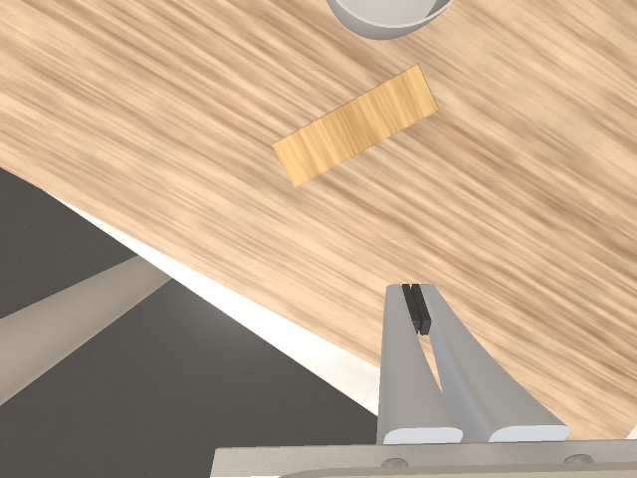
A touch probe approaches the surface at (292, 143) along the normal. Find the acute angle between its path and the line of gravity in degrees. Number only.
0
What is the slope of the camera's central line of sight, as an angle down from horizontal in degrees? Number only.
80
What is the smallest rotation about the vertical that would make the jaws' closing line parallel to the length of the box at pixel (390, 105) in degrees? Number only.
27
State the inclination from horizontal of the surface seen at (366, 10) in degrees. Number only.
0
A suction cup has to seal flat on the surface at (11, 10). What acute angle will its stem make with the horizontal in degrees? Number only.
90
